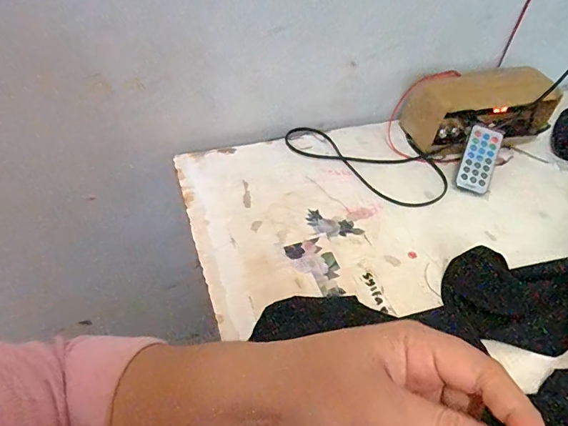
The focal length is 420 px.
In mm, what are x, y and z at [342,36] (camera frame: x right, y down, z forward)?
(66, -198, 470)

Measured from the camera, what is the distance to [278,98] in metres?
0.51

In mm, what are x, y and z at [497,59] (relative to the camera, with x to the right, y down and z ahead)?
(293, -210, 562)

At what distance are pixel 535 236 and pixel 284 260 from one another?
28.1 centimetres

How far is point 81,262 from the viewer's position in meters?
0.60

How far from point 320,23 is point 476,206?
0.27m

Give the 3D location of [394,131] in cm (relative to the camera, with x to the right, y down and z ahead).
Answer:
(14.6, -10.8, 54.9)

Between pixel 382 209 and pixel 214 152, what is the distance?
0.687ft

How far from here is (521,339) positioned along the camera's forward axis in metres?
0.37

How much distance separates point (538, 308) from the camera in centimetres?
38.4

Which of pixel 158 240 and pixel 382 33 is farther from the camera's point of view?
pixel 158 240

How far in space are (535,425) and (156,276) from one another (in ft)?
1.92

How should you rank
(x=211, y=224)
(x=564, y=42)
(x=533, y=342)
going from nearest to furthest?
(x=533, y=342) → (x=211, y=224) → (x=564, y=42)

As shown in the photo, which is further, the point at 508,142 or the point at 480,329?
the point at 508,142

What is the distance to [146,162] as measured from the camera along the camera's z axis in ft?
1.71

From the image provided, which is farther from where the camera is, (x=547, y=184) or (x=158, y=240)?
(x=158, y=240)

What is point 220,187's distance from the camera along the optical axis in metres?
0.47

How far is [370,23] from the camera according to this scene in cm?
46.9

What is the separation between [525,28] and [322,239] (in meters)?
0.40

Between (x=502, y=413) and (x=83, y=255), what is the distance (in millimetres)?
562

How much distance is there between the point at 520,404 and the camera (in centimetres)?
16.3

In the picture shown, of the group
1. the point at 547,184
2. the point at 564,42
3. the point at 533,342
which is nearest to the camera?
the point at 533,342

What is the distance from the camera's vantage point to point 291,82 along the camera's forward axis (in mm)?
496
